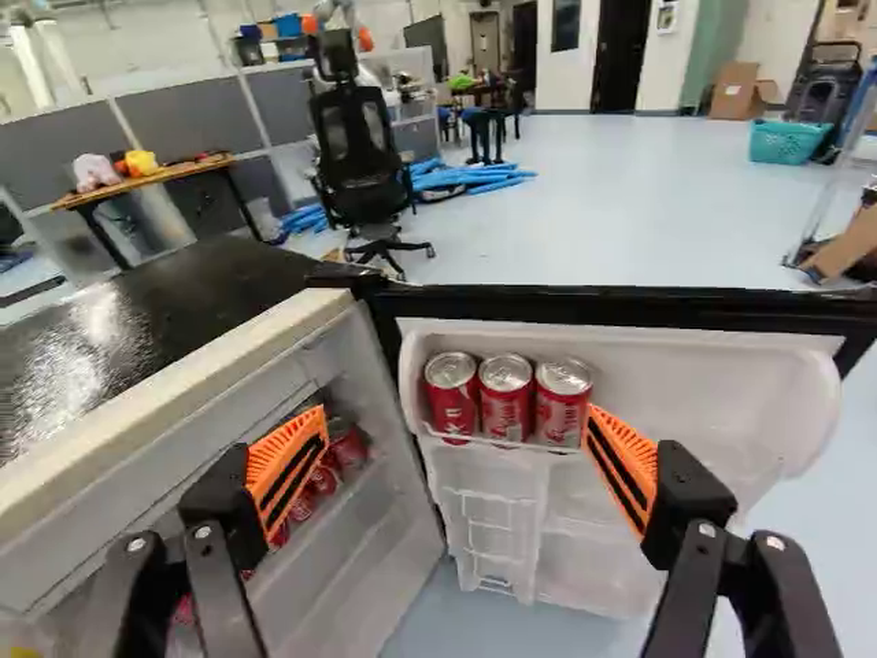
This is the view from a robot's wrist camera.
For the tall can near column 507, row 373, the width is 5.0 cm.
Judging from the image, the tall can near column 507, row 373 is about 9.3 cm long.
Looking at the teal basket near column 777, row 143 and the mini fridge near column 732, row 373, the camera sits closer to the mini fridge.
